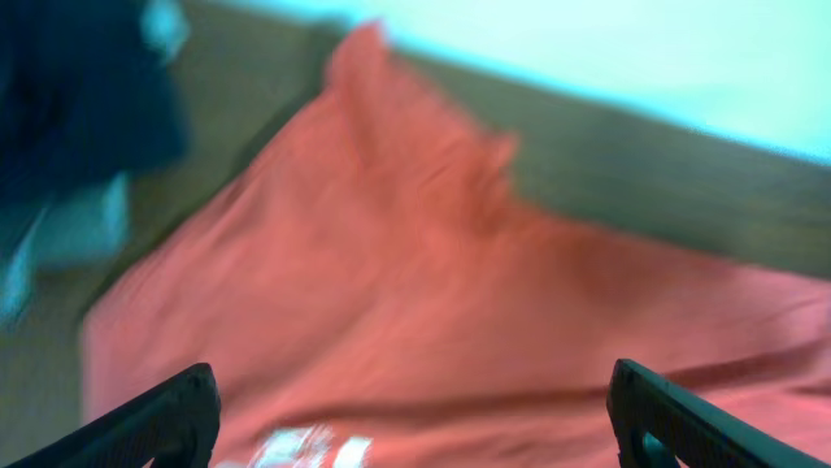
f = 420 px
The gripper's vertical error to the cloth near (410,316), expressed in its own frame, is 12.4 cm down.
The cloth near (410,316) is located 22.6 cm from the end effector's fingertips.
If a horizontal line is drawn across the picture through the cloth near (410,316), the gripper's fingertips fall below it.
